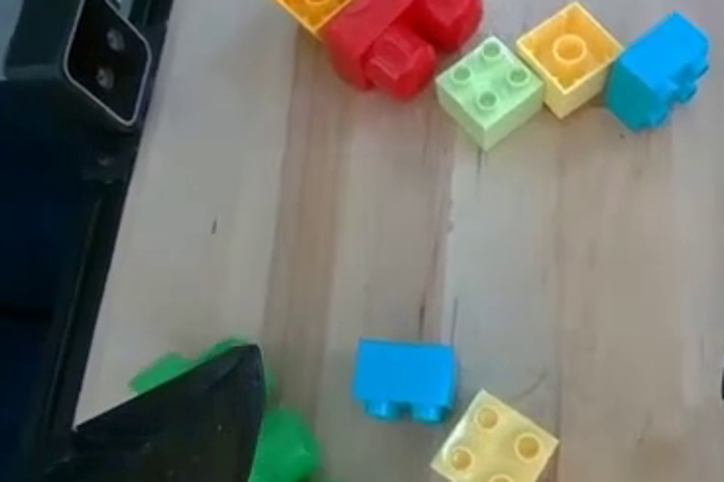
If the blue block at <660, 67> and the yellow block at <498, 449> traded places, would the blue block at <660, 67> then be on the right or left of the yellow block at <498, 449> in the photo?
Left
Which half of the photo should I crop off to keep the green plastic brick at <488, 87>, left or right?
Left
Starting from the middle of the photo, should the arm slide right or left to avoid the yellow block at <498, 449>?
Left
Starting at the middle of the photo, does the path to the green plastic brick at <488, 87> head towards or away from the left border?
Away from
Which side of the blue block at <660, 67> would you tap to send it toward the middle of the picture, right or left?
Right
